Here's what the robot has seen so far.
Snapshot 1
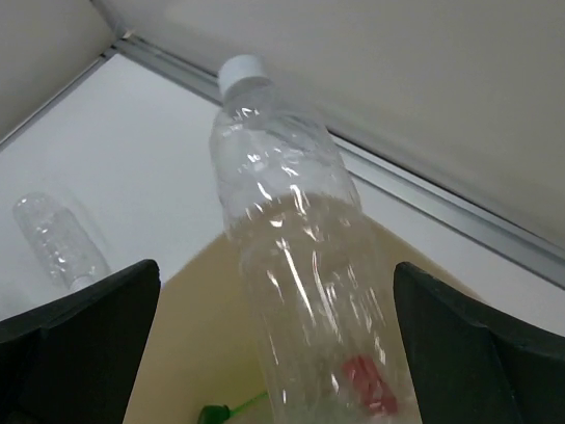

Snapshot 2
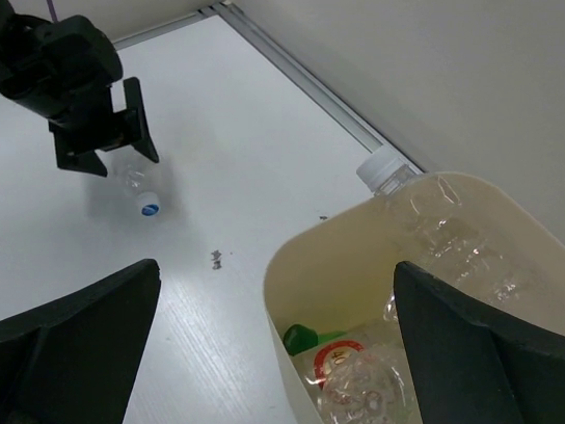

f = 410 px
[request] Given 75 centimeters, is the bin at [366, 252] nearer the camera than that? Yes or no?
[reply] yes
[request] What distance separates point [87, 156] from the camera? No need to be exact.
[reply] Depth: 58 centimeters.
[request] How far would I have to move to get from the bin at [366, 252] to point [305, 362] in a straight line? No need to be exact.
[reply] About 10 centimeters apart.
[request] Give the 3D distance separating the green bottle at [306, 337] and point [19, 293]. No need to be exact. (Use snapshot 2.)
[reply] 40 centimeters
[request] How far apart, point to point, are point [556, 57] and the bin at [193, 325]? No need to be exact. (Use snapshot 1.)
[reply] Close to 31 centimeters.
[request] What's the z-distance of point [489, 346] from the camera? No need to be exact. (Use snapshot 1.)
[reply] I'd estimate 8 centimeters.
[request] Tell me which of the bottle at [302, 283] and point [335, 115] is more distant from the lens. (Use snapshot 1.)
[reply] Looks like point [335, 115].
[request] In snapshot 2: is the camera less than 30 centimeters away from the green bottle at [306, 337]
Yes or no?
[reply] no
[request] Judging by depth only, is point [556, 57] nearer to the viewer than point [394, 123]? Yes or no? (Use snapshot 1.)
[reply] yes
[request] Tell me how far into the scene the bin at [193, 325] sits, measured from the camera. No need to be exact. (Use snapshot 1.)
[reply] About 26 centimeters.
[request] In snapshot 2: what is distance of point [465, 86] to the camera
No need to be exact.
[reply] It's 53 centimeters away.
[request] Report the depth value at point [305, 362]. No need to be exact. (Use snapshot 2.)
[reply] That's 30 centimeters.
